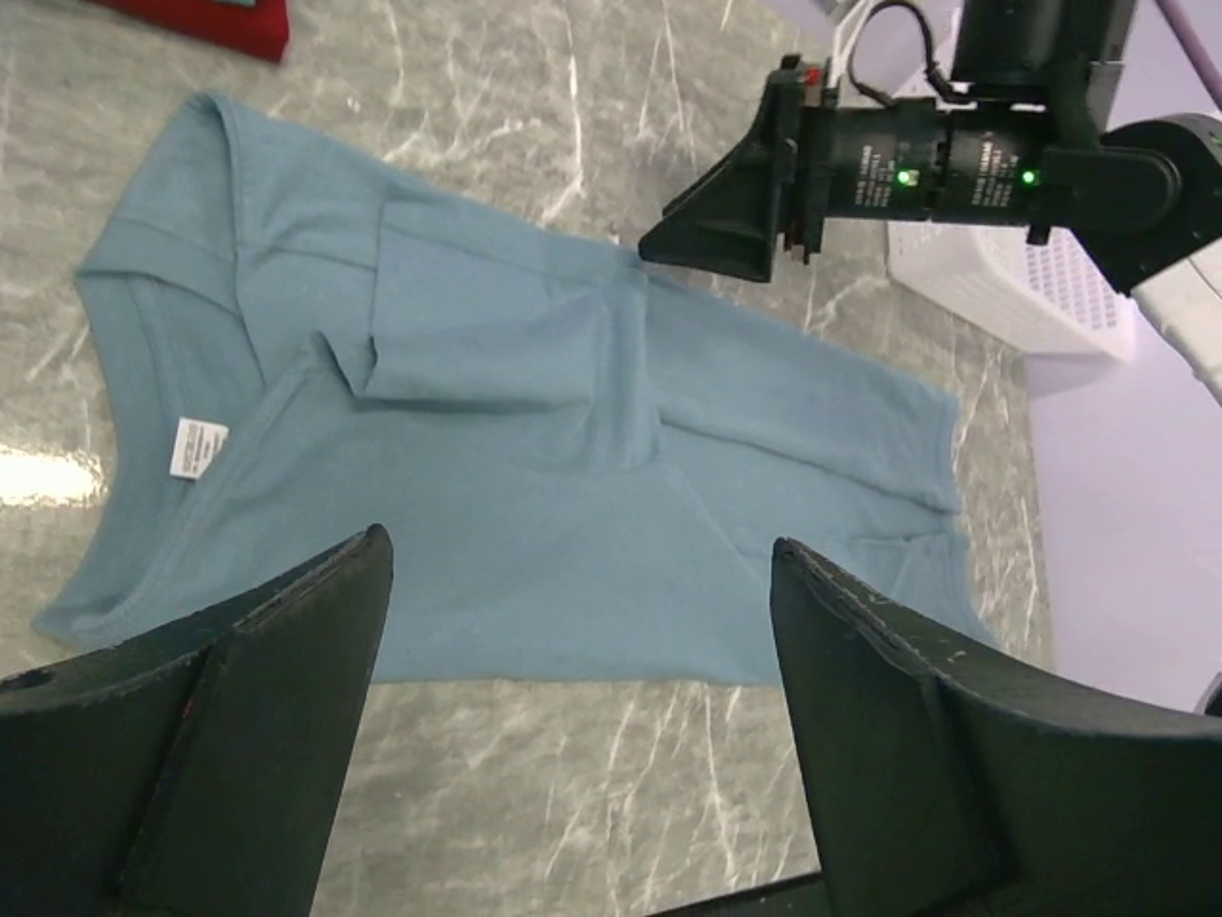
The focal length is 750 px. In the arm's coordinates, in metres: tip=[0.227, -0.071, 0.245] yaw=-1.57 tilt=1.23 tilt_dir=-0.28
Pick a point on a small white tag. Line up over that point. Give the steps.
Small white tag: pixel (197, 444)
Spot straight below the gripper: (270, 605)
Offset right in the picture ~ -0.039 m
Offset up in the picture ~ 0.067 m
Picture right, in the arm's axes = (cos(yaw), sin(yaw)) = (cos(-1.57), sin(-1.57)) = (0.001, -1.000)
Picture up, in the arm's axes = (-sin(yaw), cos(yaw)) = (1.000, 0.001)
Move = offset right * picture right + offset up * picture up = -0.039 * (0.001, -1.000) + 0.067 * (1.000, 0.001) = (0.067, 0.039) m
New position = tip + move = (0.227, -0.071) + (0.067, 0.039) = (0.294, -0.032) m
Distance to move = sqrt(0.067**2 + 0.039**2) = 0.078 m
Lined up to begin with (within 0.02 m)? 0.078 >= 0.02, so no
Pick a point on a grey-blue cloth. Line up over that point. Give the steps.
Grey-blue cloth: pixel (583, 444)
Spot straight below the gripper: (270, 605)
Offset right in the picture ~ 0.165 m
Offset up in the picture ~ 0.103 m
Picture right, in the arm's axes = (cos(yaw), sin(yaw)) = (cos(-1.57), sin(-1.57)) = (0.001, -1.000)
Picture up, in the arm's axes = (-sin(yaw), cos(yaw)) = (1.000, 0.001)
Move = offset right * picture right + offset up * picture up = 0.165 * (0.001, -1.000) + 0.103 * (1.000, 0.001) = (0.103, -0.165) m
New position = tip + move = (0.227, -0.071) + (0.103, -0.165) = (0.330, -0.236) m
Distance to move = sqrt(0.103**2 + (-0.165)**2) = 0.195 m
Lined up to begin with (within 0.02 m)? 0.195 >= 0.02, so no
